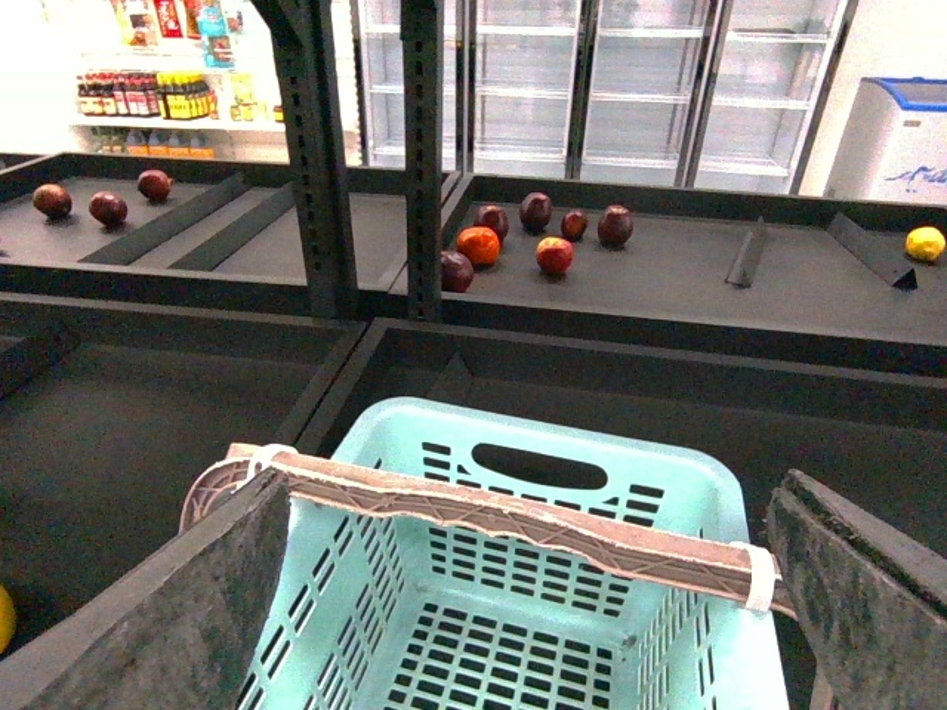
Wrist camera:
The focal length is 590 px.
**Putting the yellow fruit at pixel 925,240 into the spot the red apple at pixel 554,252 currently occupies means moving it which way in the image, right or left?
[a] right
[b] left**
[b]

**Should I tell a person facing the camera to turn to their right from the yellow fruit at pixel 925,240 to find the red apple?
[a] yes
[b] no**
[a]

